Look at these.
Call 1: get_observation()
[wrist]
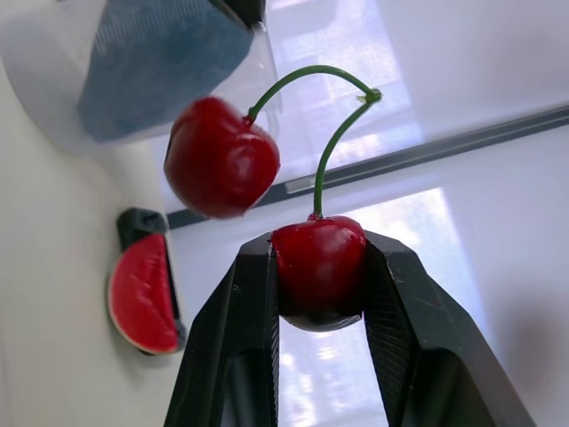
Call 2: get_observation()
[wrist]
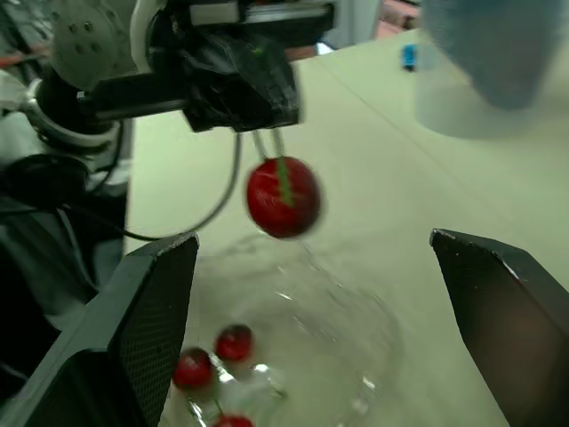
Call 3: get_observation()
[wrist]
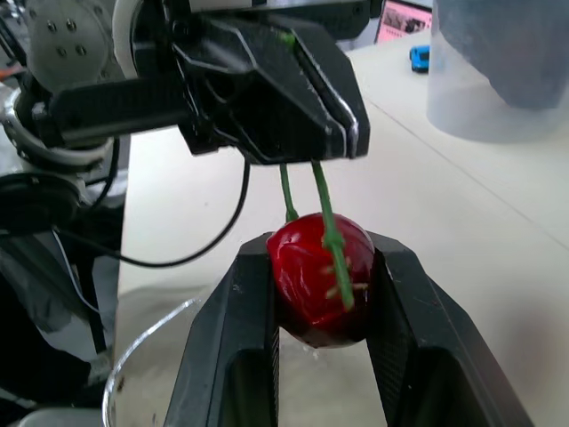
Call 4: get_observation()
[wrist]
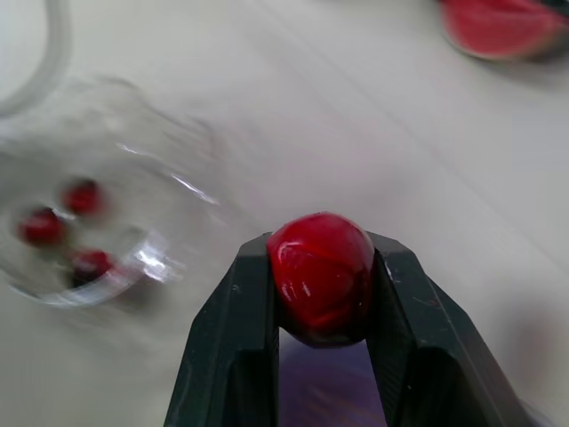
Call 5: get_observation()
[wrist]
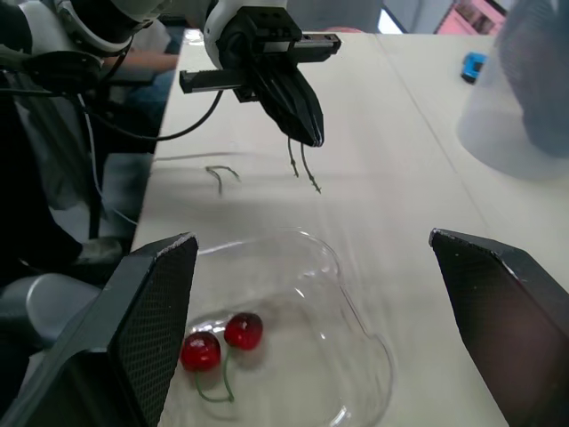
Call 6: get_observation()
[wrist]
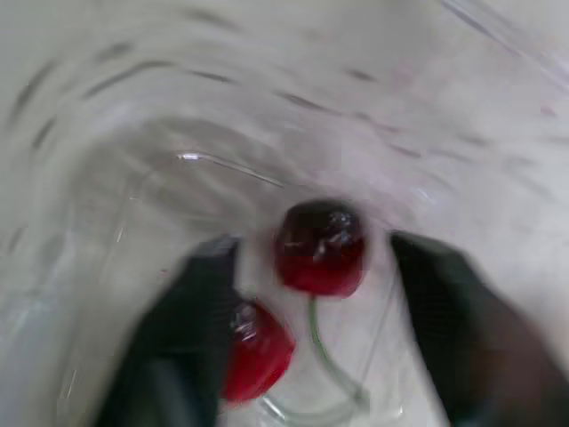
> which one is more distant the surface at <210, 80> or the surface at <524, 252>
The surface at <524, 252>.
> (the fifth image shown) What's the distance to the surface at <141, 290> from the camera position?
0.065 meters.
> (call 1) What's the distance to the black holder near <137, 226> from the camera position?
0.451 meters.
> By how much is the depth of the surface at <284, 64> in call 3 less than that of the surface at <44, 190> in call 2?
0.219 meters.
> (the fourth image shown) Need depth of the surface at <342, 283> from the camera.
0.069 meters.
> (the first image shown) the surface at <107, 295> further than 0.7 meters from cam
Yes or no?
No.
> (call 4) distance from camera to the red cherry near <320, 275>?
0.069 meters.
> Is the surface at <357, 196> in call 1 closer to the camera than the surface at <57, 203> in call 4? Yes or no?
No.
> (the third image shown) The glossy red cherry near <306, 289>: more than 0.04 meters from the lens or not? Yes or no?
Yes.
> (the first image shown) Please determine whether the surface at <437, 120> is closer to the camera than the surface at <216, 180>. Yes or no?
No.
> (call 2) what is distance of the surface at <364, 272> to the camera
0.316 meters.
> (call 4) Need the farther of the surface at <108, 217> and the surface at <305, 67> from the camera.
The surface at <305, 67>.
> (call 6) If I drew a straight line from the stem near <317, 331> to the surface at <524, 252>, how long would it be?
0.102 meters.
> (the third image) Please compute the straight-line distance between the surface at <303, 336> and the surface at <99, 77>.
0.183 meters.
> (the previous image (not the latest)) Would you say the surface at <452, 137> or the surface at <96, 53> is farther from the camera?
The surface at <452, 137>.
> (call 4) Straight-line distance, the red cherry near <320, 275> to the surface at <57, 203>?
0.299 meters.
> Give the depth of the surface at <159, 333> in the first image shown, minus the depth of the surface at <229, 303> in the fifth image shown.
0.069 meters.
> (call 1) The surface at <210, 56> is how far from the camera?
0.346 meters.
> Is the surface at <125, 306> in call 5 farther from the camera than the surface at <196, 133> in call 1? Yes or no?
No.
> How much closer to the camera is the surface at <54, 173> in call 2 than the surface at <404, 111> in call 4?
0.064 meters.
